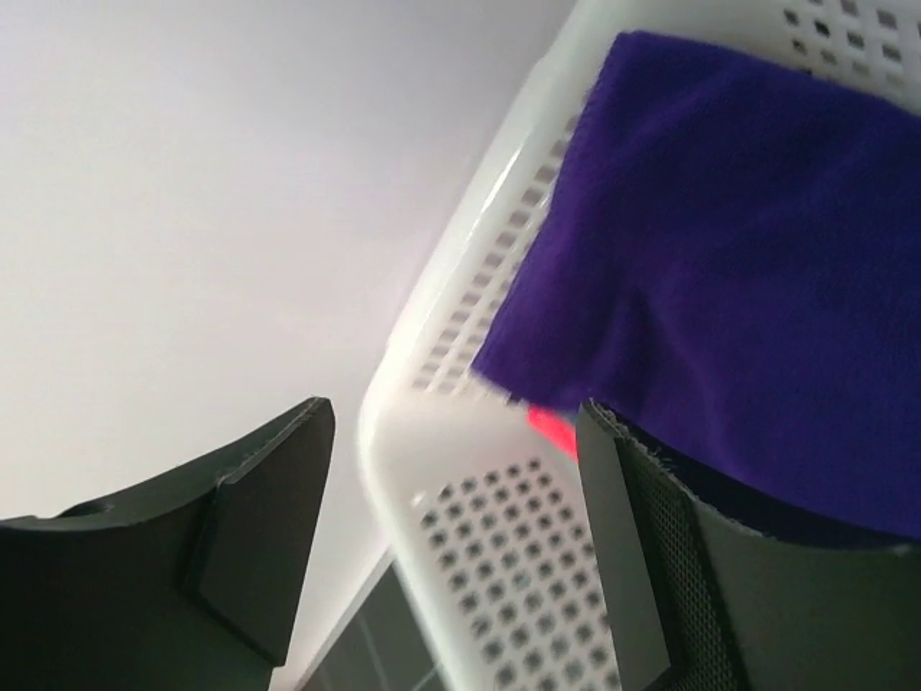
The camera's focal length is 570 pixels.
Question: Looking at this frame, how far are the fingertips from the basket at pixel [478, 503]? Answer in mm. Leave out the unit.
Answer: 127

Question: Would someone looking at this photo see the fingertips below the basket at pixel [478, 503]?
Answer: no

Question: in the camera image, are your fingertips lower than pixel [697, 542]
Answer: no

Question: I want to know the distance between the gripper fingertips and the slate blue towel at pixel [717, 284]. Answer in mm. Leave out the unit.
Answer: 110

